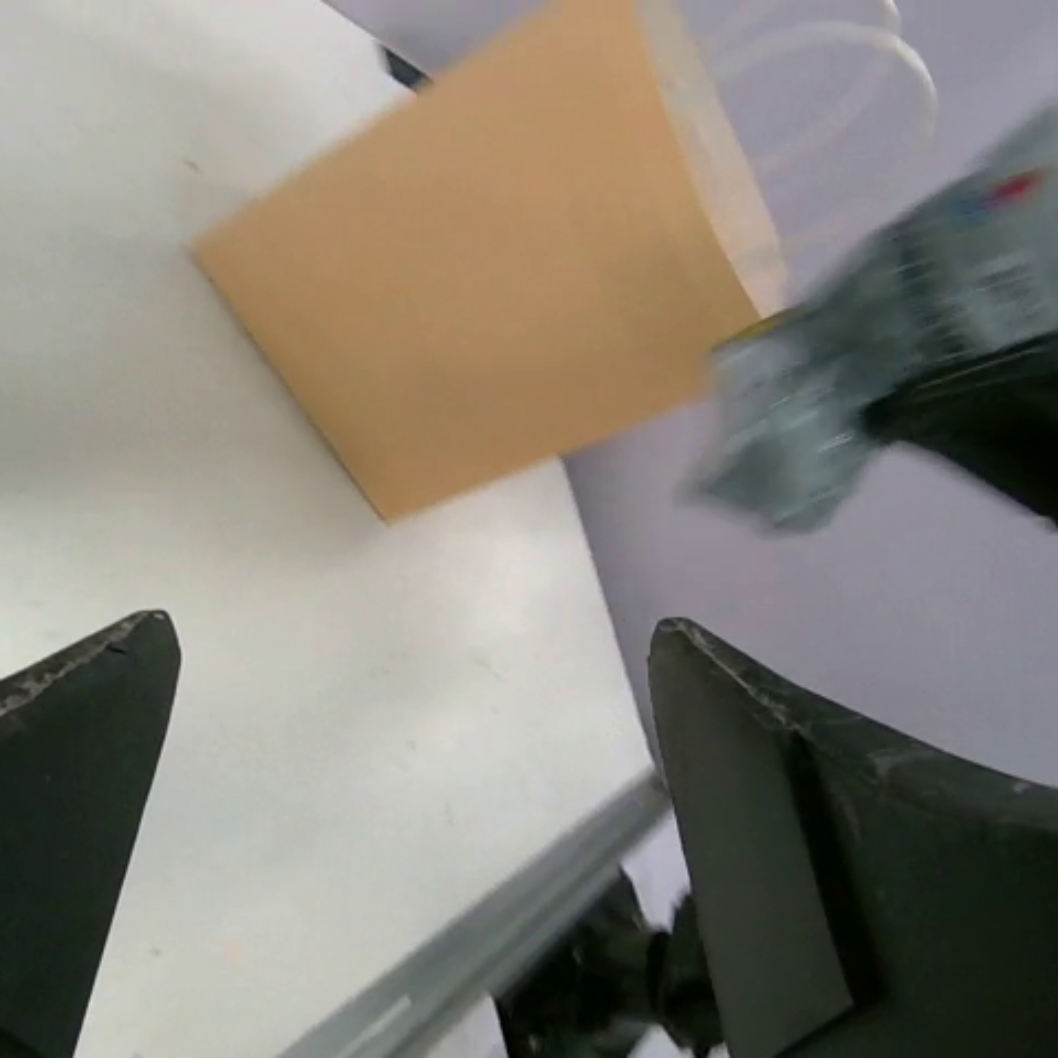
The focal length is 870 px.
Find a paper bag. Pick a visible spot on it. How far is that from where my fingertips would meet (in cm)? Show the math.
Where the fingertips would meet: at (408, 635), depth ≈ 14.9 cm
Paper bag: at (497, 281), depth ≈ 43.7 cm
Ahead = object depth - fingertip depth = 43.7 - 14.9 = 28.8 cm
Right of the fingertips ≈ 3.4 cm
Down from the fingertips ≈ -14.6 cm
Total distance = √(ahead² + right² + down²) = √(28.8² + 3.4² + (-14.6)²) = 32.5 cm
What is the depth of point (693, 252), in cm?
38.9
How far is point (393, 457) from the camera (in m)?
0.532
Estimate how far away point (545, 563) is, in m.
0.739
